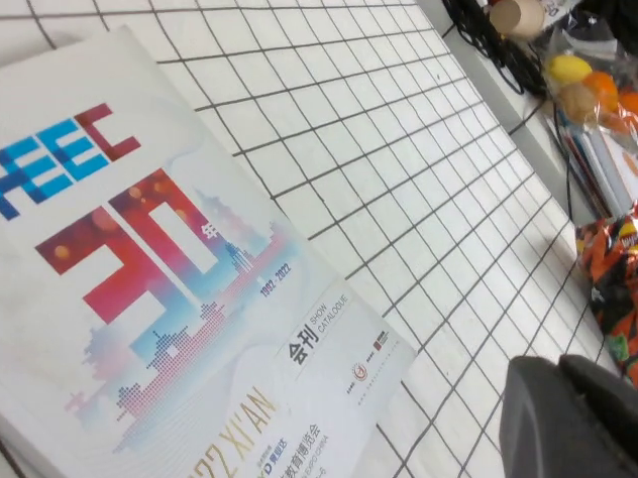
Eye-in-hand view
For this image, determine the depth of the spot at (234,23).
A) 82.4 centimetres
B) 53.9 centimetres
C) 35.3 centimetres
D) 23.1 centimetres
B

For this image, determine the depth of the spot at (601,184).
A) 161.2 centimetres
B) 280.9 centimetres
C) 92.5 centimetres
C

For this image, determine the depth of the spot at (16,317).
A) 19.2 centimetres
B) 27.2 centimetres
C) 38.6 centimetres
B

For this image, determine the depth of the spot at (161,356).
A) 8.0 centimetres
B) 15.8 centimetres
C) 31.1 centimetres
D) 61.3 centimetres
C

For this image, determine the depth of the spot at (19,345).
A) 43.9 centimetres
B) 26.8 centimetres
B

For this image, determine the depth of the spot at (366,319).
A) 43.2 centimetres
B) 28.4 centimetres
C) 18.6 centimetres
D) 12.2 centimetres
A

